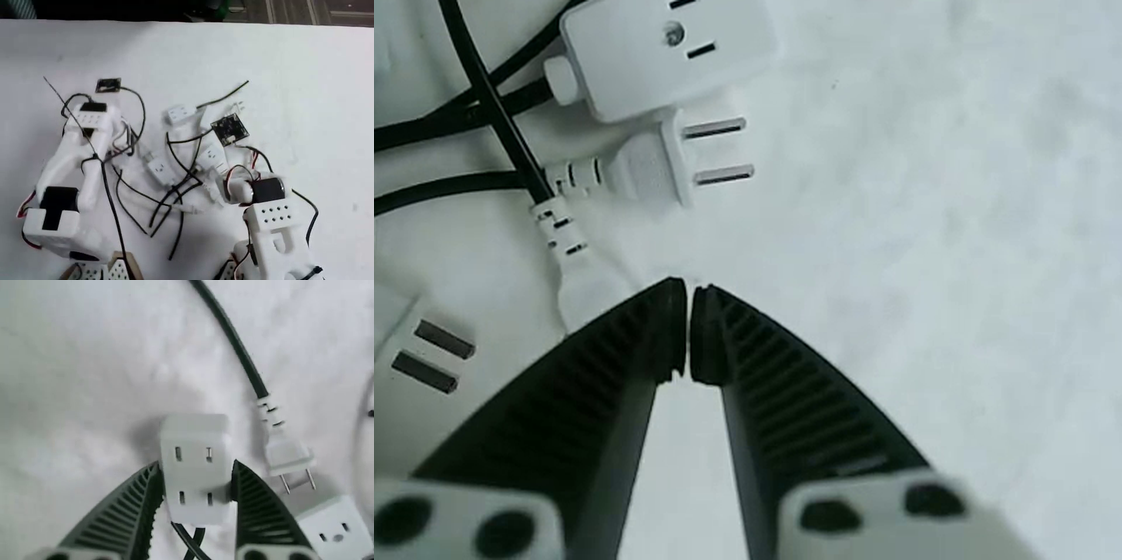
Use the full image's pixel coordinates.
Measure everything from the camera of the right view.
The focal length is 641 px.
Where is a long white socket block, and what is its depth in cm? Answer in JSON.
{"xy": [665, 47], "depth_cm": 15.0}
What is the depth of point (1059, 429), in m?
0.189
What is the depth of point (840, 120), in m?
0.176
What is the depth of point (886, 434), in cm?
9.0
